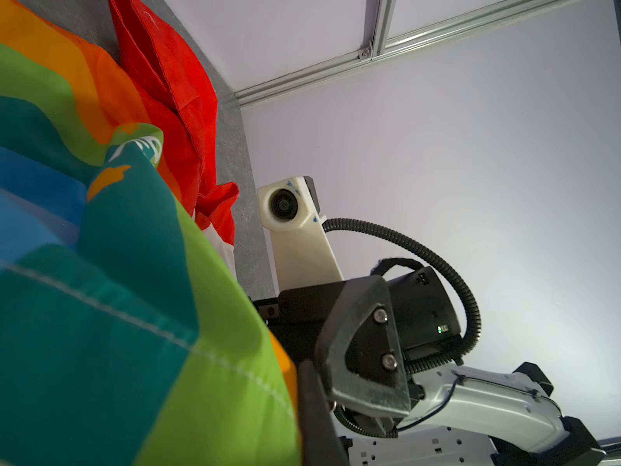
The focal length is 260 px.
Pixel (462, 395) and pixel (433, 66): which is further from the camera?
Answer: The farther one is pixel (433, 66).
Please compute the straight-line distance between pixel (391, 122) and pixel (346, 145).
Answer: Roughly 0.13 m in a straight line.
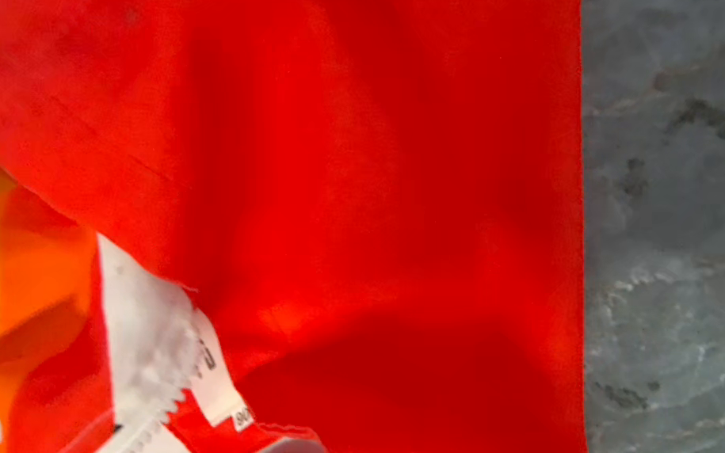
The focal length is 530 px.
Please compute the straight-line distance between pixel (562, 352) and pixel (26, 365).
Answer: Roughly 0.15 m in a straight line.
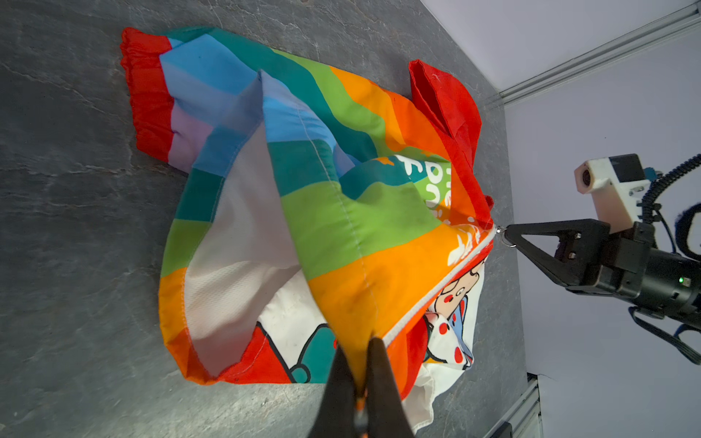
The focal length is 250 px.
Please compute the straight-line distance between pixel (228, 41) and pixel (202, 235).
Answer: Roughly 0.14 m in a straight line.
